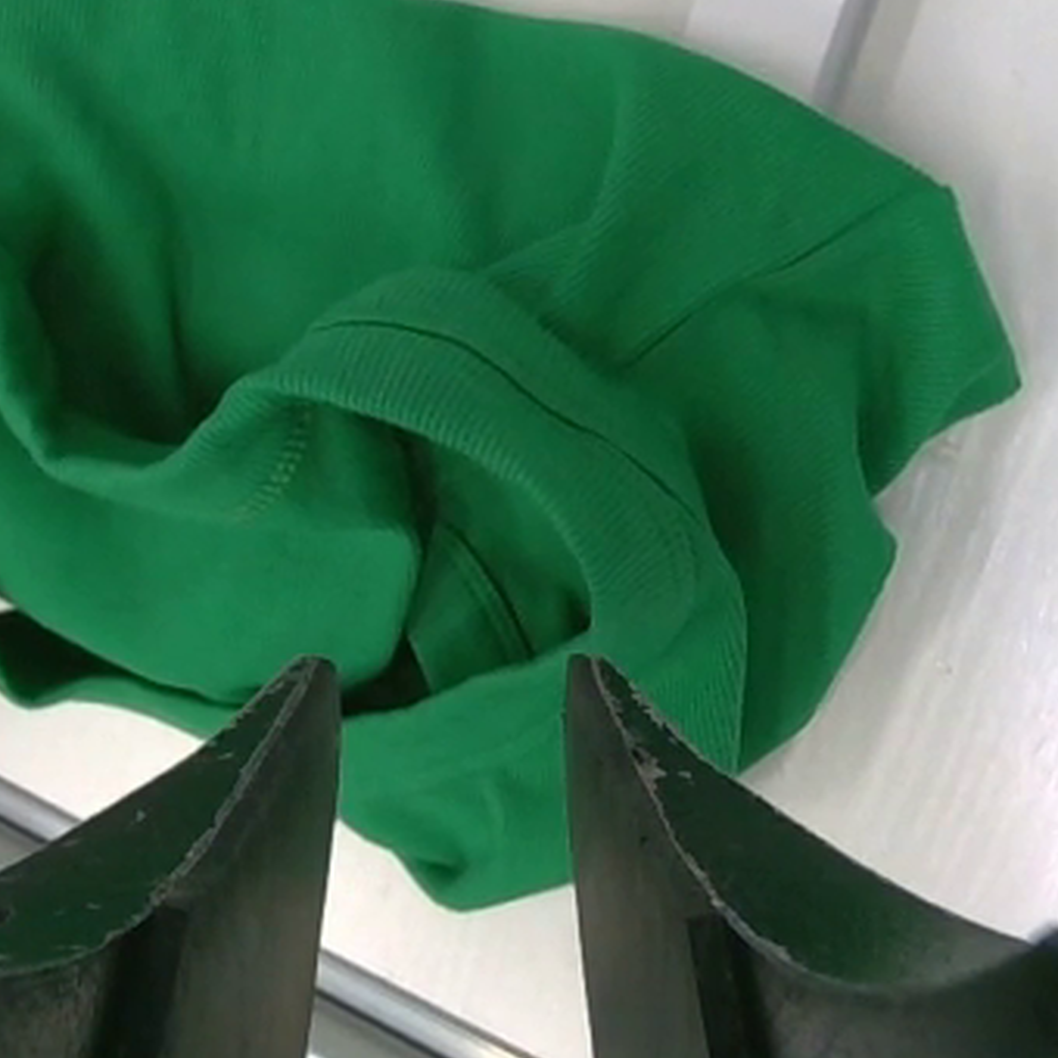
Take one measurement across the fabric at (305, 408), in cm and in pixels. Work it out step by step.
Actual size ≈ 18.1 cm
Edge pixels: (161, 716), (492, 12)
Size in pixels = √((492 - 161)² + (716 - 12)²) = 778 px
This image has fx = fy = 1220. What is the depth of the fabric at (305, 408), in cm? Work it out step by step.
Distance from the camera = focal length · actual size / size in pixels = 1220 · 18.1 / 778 = 28.4 cm
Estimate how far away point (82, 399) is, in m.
0.282
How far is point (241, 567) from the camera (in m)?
0.270
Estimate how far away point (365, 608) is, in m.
0.265
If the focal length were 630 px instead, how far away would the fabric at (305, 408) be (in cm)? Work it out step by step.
Distance from the camera = focal length · actual size / size in pixels = 630 · 18.1 / 778 = 14.7 cm
